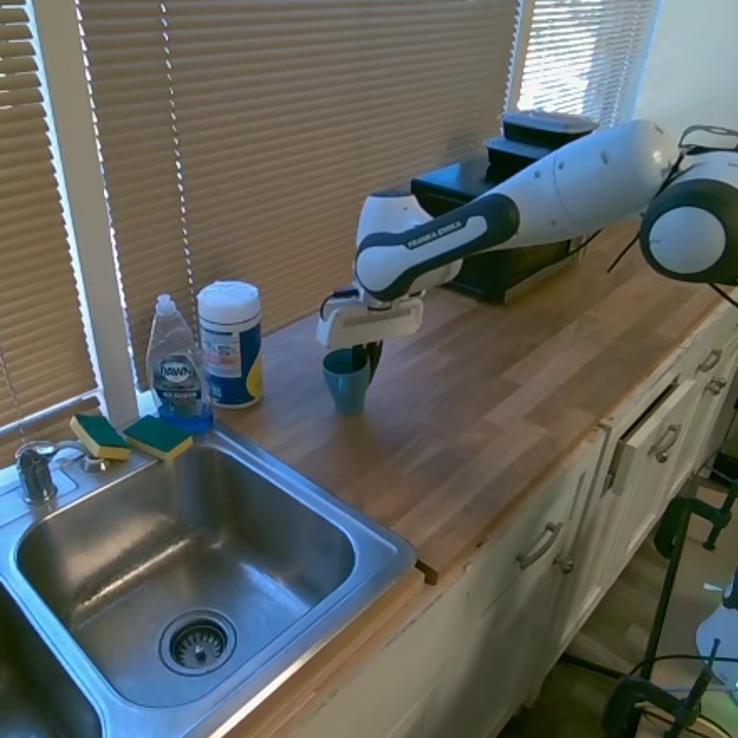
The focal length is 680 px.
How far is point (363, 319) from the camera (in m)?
1.123
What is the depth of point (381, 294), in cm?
95.4
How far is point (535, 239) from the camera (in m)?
0.835
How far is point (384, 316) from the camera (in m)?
1.143
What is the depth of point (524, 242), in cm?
84.1
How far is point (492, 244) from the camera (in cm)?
83.8
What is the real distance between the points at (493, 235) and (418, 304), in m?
0.332
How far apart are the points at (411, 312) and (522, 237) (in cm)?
35.0
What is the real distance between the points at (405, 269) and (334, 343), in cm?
23.1
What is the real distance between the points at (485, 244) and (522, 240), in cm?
4.5
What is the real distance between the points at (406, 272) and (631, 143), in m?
0.304
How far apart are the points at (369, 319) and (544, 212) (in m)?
0.379
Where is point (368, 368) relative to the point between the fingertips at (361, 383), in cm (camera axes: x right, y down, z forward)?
0.9, -2.7, -2.1
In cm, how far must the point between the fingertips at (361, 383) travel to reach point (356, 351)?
7.4
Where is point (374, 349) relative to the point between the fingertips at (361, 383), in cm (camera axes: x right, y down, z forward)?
1.9, -5.9, -4.0
